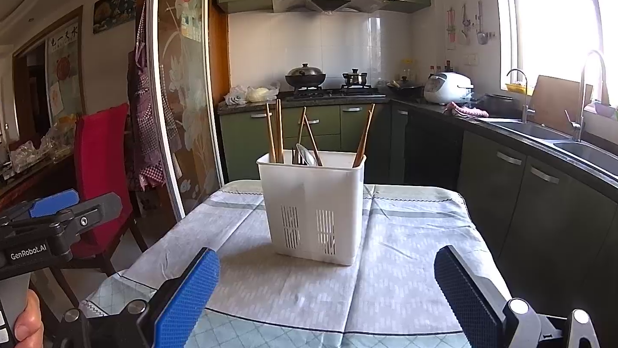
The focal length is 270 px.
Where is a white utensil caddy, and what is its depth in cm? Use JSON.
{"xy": [313, 204], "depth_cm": 35.0}
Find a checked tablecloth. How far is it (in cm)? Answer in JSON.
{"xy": [282, 324], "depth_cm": 28.2}
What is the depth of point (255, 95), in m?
1.916
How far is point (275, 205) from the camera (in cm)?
37.1
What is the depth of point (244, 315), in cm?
29.4
